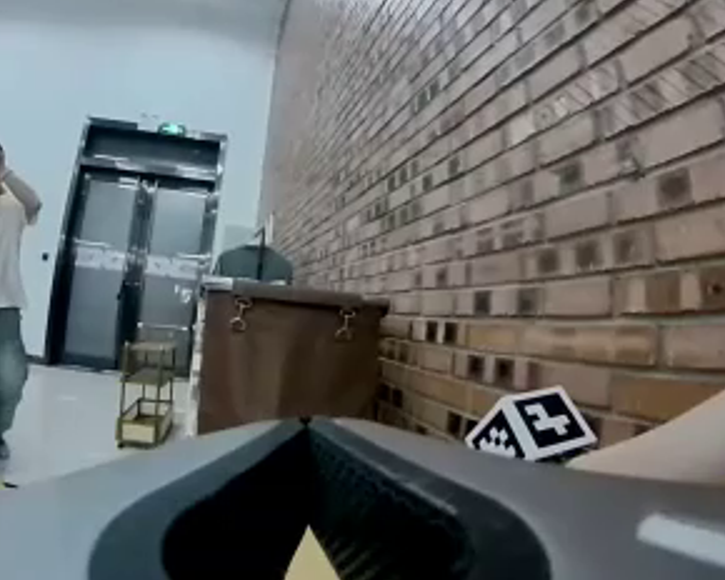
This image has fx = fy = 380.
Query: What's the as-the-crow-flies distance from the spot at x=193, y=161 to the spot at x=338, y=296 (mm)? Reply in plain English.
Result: The 3D distance between the spot at x=193, y=161 and the spot at x=338, y=296 comes to 4267 mm.
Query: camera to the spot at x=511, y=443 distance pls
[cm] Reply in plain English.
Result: The spot at x=511, y=443 lies at roughly 30.8 cm from the camera.
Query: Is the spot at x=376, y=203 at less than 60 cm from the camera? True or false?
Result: False.
